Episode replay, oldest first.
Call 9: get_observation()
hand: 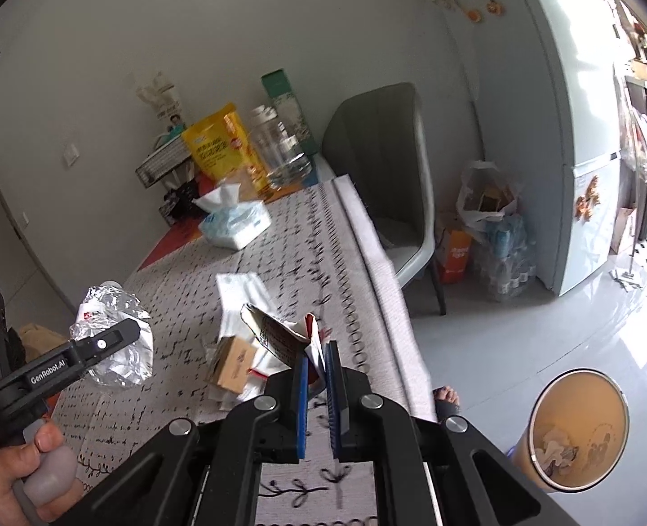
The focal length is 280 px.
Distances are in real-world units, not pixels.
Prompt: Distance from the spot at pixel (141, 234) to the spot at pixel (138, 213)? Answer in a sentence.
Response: From the spot at pixel (138, 213) to the spot at pixel (141, 234) it is 10.5 centimeters.

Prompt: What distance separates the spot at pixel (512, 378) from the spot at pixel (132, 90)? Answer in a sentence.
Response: Going straight from the spot at pixel (512, 378) to the spot at pixel (132, 90) covers 182.2 centimeters.

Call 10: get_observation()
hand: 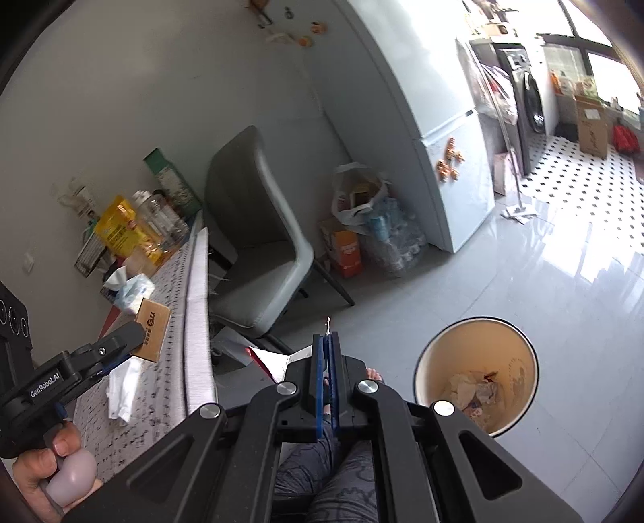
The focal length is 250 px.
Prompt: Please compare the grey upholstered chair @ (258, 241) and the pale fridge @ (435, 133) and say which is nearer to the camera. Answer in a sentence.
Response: Weighing the grey upholstered chair @ (258, 241) against the pale fridge @ (435, 133) for camera distance, the nearer is the pale fridge.

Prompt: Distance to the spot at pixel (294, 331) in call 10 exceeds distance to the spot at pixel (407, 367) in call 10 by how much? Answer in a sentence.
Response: The depth of the spot at pixel (294, 331) in call 10 minus the depth of the spot at pixel (407, 367) in call 10 comes out to 39.7 centimeters.

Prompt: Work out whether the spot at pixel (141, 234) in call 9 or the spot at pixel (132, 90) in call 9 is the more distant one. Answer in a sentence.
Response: Between the spot at pixel (141, 234) in call 9 and the spot at pixel (132, 90) in call 9, the one lying at greater depth is the spot at pixel (141, 234) in call 9.

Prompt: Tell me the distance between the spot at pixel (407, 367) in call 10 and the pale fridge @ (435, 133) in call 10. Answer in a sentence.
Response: The real-world distance between the spot at pixel (407, 367) in call 10 and the pale fridge @ (435, 133) in call 10 is approximately 86.1 centimeters.

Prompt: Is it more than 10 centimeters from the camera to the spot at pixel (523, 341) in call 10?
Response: Yep

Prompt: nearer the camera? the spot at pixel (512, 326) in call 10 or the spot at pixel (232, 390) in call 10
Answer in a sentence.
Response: The nearer to the camera, of the spot at pixel (512, 326) in call 10 and the spot at pixel (232, 390) in call 10, is the spot at pixel (512, 326) in call 10.

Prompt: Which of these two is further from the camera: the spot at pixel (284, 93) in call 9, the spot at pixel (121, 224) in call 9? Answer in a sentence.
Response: Given the spot at pixel (284, 93) in call 9 and the spot at pixel (121, 224) in call 9, the farther one from the lens is the spot at pixel (121, 224) in call 9.

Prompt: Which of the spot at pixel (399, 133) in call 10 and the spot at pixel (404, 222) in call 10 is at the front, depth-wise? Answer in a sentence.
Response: Between the spot at pixel (399, 133) in call 10 and the spot at pixel (404, 222) in call 10, the lens is nearest to the spot at pixel (399, 133) in call 10.

